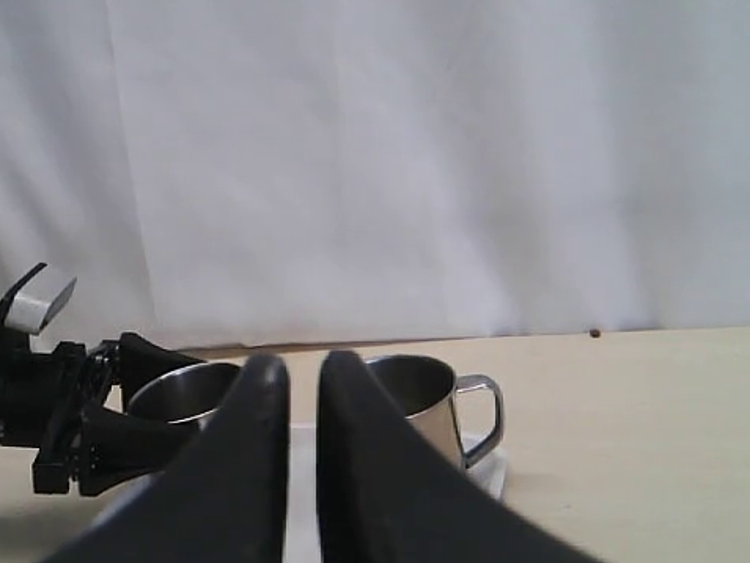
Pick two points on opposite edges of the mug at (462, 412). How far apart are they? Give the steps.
Actual size ≈ 7.8 cm
Edges: (405, 355), (495, 445)
Size in pixels = √((495 - 405)² + (445 - 355)²) = 127 px
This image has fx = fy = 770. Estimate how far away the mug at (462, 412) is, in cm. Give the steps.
Depth = focal length × actual size / size in pixels = 770 × 7.8 / 127 = 47.3 cm
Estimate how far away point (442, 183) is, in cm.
65.3
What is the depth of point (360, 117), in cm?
65.1
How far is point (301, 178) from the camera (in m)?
0.683
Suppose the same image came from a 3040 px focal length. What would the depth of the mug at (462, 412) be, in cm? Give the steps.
Depth = focal length × actual size / size in pixels = 3040 × 7.8 / 127 = 186.7 cm
